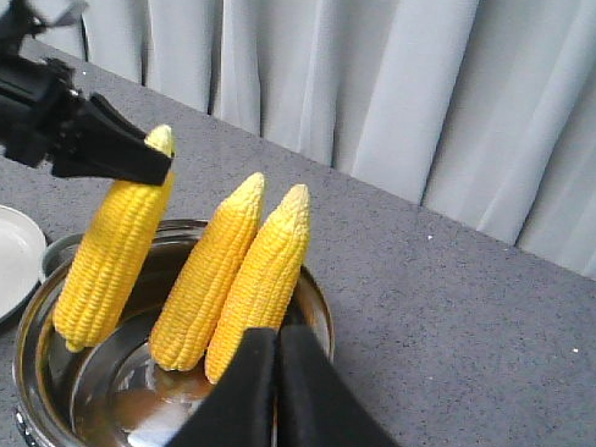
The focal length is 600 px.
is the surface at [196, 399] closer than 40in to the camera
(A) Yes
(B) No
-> A
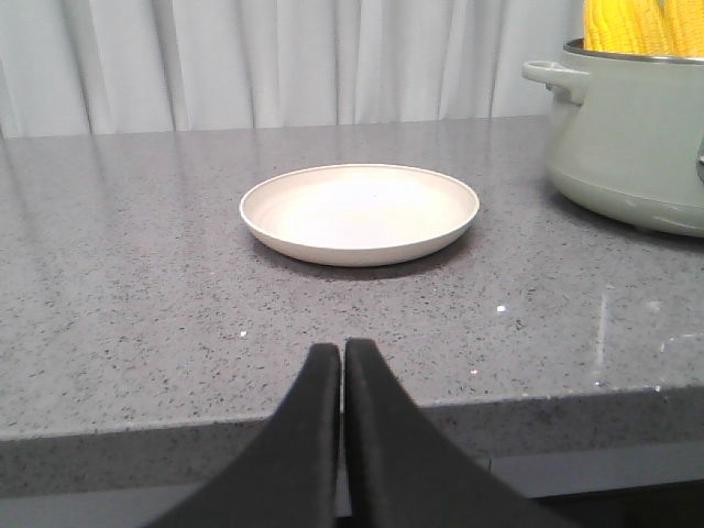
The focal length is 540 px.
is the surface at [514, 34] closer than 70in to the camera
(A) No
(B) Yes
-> B
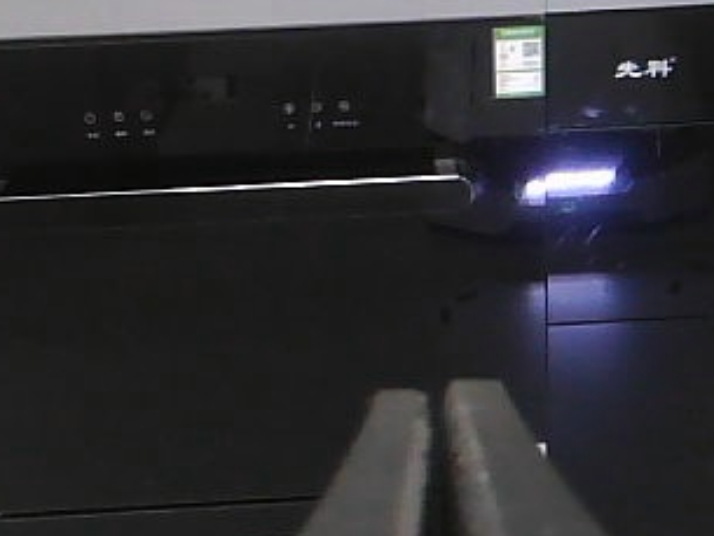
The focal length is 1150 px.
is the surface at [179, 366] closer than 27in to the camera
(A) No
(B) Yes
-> A
